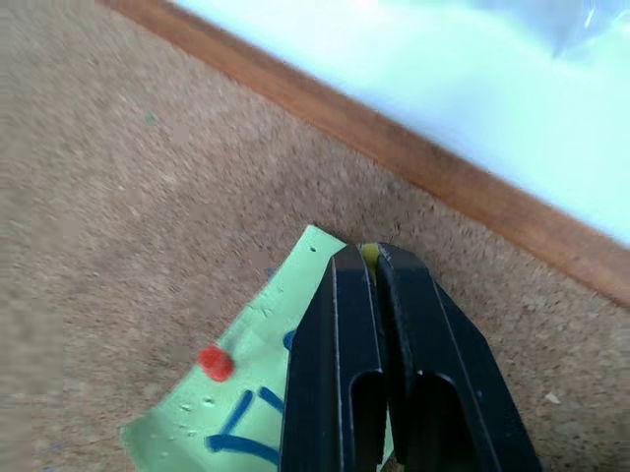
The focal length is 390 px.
Q: What is the position of the green note expressed in the camera frame? Axes: x right, y down, z forward. Answer in inches.
A: (-1.5, 2.1, 3.9)
Q: where is the red pushpin relative to the camera? answer as x, y, z in inches, using x right, y down, z forward.
A: (-1.0, 1.4, 4.2)
